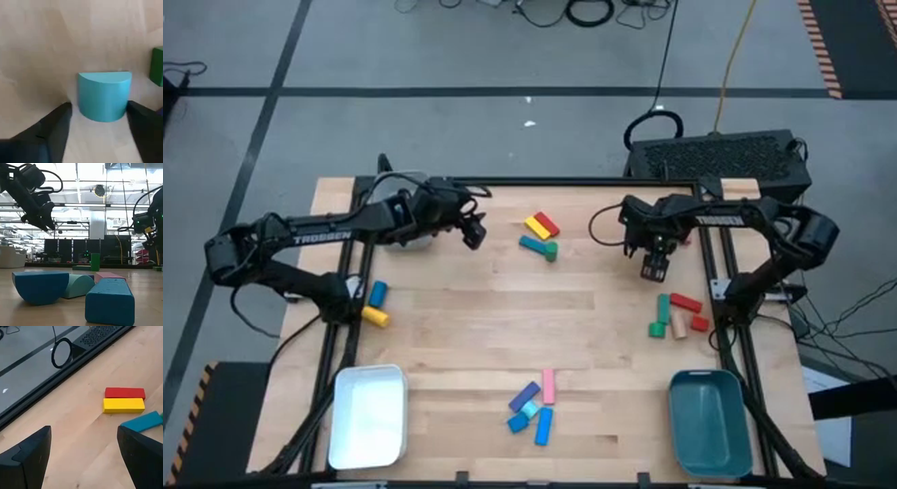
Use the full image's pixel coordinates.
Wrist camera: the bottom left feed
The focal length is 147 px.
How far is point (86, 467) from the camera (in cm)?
23.8
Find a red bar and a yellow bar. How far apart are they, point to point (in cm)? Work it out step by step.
Red bar: pixel (125, 393), depth: about 29.0 cm
Yellow bar: pixel (123, 405), depth: about 27.6 cm
Gap in the image plane: about 2.6 cm
Depth gap = 29.0 - 27.6 = 1.4 cm
Straight-line distance = sqrt(gap in the image plane^2 + depth gap^2) = sqrt(2.6^2 + 1.4^2) = 3.0 cm
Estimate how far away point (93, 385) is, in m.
0.323
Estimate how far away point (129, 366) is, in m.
0.346
